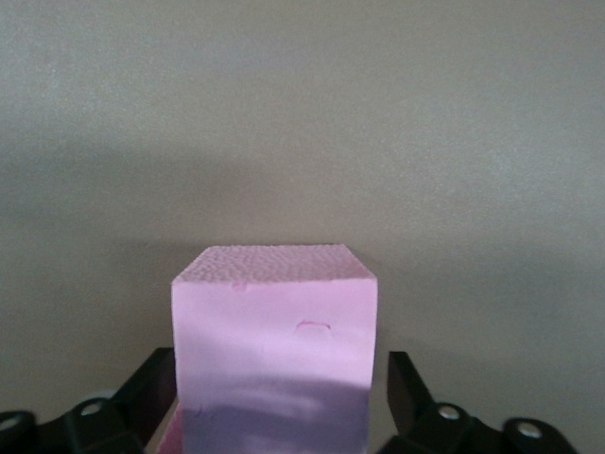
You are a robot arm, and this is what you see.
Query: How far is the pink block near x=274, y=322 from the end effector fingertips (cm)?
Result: Estimated at 7.0 centimetres.
